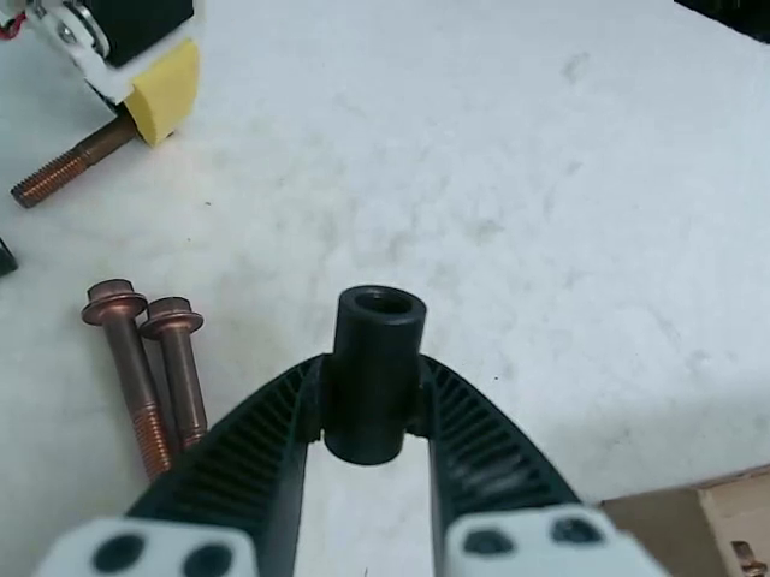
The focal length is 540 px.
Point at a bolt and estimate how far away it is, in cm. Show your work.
Location: (172, 321)
Edge pixels: (162, 298), (206, 420)
Apparent size = √((206 − 162)² + (420 − 298)²) = 130 px
True size ≈ 4.3 cm
Depth = focal length × true size ÷ apparent size = 540 × 4.3 ÷ 130 = 17.9 cm
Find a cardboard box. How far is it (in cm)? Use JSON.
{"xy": [693, 528], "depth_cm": 15.4}
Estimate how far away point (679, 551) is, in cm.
15.9
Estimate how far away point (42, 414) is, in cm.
17.7
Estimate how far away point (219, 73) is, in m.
0.261
